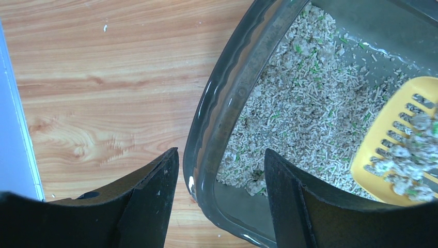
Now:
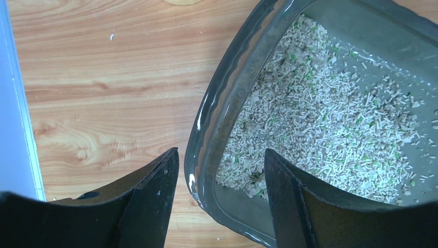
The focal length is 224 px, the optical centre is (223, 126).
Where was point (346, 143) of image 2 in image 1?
[353, 141]
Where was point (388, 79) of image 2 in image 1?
[400, 72]
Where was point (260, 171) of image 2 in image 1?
[262, 169]
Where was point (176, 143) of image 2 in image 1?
[175, 140]
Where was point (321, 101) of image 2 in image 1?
[327, 96]
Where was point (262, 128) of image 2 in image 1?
[265, 124]
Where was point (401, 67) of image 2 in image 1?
[414, 60]
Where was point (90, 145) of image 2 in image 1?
[86, 142]
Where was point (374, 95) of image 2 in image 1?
[383, 89]
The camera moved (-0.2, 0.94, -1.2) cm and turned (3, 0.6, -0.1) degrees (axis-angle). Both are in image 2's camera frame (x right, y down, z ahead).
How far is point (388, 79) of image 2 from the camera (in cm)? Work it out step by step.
Same point in image 1: (400, 72)
Lens distortion: small
Without the rotation = (400, 72) rotated by (-3, -0.6, 0.1) degrees = (394, 85)
Parallax in x = 394 − 388 = 6 px, too small to triangulate
Depth ≈ 26.1 cm
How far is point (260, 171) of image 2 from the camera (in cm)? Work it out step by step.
Same point in image 1: (262, 169)
Lens distortion: small
Without the rotation = (262, 169) rotated by (-3, -0.6, 0.1) degrees = (260, 181)
Parallax in y = 181 − 171 = 10 px
Pixels from centre = 181 − 126 = 55 px
Depth = (focal length × move down − pixels from centre × move ahead) / parallax = (224 × 0.94 − 55 × (-1.2)) / 10 = (210.56 − (-66)) / 10 = 276.56 / 10 = 27.7 cm
